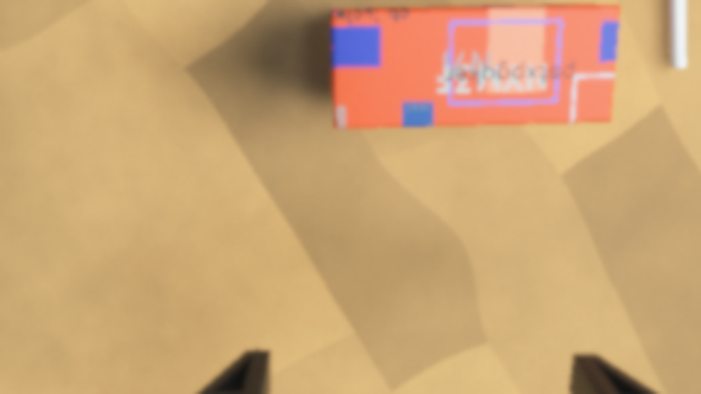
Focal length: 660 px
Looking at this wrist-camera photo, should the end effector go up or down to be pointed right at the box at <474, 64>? up
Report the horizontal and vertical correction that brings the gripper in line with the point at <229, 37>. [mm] left 56 mm and up 56 mm
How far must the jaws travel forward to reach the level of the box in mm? 66 mm
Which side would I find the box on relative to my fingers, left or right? right
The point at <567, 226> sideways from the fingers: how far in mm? right 70 mm
